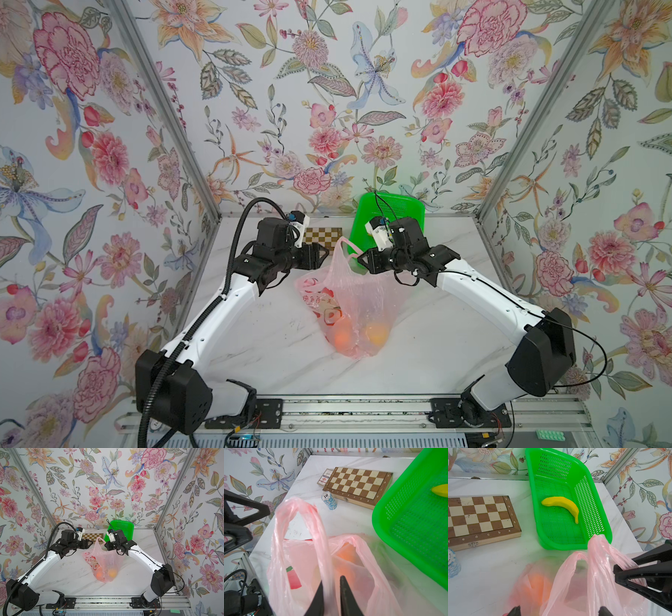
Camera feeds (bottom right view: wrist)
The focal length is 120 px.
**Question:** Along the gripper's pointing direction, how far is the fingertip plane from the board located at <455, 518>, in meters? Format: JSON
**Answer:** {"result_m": 0.227}

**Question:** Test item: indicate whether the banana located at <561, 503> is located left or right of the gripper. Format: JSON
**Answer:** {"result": "right"}

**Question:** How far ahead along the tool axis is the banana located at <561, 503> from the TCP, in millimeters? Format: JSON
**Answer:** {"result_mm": 421}

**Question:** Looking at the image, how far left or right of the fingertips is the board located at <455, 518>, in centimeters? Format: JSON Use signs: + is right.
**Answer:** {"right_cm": -24.2}

